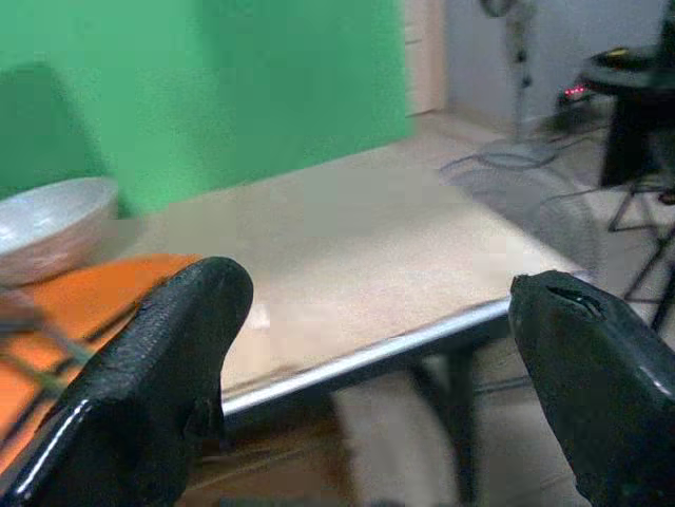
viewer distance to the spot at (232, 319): 9.1 centimetres
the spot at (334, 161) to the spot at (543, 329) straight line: 52.6 centimetres
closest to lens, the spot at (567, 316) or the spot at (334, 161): The spot at (567, 316)
